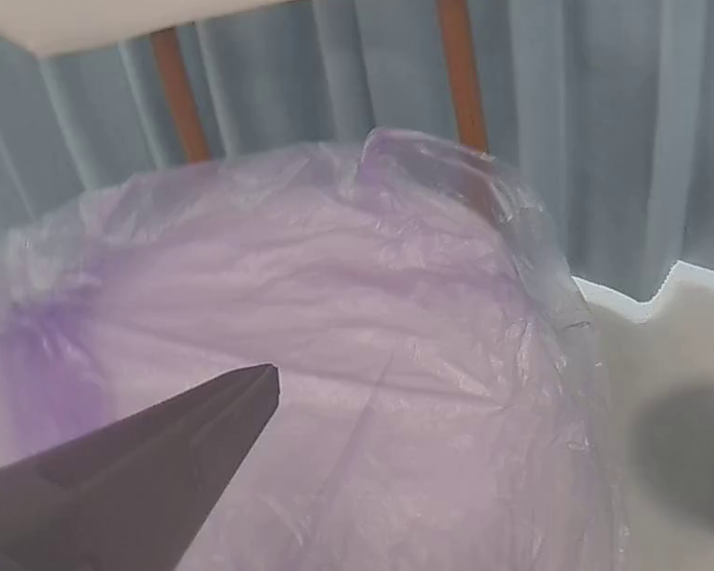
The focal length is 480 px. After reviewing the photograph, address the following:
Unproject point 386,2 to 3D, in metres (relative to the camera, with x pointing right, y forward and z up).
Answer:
(0.021, 0.490, 0.322)

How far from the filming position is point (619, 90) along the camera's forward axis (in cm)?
51.6

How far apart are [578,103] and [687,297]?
0.45m

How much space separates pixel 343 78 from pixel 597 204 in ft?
1.38

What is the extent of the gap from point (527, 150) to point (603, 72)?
0.15 m

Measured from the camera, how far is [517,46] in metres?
0.49

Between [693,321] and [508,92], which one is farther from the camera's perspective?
[693,321]

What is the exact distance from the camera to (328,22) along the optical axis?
51.0cm

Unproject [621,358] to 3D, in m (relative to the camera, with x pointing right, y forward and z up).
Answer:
(0.417, 0.720, -0.141)

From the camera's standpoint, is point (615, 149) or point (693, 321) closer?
point (615, 149)

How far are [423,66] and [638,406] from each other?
1.919 ft

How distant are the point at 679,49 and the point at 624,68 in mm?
81

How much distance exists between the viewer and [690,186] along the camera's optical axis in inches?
24.88

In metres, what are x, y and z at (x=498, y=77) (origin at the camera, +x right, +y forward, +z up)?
(0.160, 0.503, 0.239)

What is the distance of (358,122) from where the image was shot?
1.953 feet

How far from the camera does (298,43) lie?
21.07 inches

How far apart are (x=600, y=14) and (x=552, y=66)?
98 mm

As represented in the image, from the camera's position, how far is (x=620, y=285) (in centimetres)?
72.9

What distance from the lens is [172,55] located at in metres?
0.44

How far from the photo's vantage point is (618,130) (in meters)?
0.55
